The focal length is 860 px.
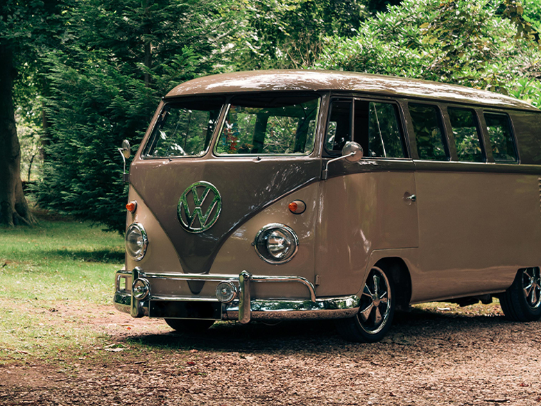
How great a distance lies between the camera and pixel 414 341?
8.41m

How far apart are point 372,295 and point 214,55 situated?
9349 mm

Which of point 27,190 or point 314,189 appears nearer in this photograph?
point 314,189

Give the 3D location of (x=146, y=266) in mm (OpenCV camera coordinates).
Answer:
(-1152, 594, 7987)

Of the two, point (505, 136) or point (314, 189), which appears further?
point (505, 136)

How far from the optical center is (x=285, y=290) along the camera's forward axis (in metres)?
7.46

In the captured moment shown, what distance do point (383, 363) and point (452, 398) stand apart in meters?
1.28

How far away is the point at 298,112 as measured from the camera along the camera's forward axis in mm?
7837

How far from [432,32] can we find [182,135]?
6.62 metres

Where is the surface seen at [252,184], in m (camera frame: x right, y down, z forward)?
(-0.16, -0.16, 7.58)

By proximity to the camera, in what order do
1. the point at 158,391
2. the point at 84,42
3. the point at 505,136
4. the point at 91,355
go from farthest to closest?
the point at 84,42, the point at 505,136, the point at 91,355, the point at 158,391

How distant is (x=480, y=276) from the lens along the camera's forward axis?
30.6ft

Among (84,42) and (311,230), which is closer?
(311,230)

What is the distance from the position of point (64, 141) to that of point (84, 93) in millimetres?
1101

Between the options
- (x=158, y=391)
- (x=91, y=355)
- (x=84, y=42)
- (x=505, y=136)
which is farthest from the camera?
(x=84, y=42)

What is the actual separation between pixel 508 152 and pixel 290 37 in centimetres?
2116

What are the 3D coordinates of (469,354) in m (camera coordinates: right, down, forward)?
(1.82, 1.39, 7.82)

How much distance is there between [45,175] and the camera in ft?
55.5

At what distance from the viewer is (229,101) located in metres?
8.09

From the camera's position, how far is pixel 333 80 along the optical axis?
310 inches

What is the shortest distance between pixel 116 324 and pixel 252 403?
415cm

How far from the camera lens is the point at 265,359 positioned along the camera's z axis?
23.9 feet

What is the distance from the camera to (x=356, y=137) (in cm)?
790
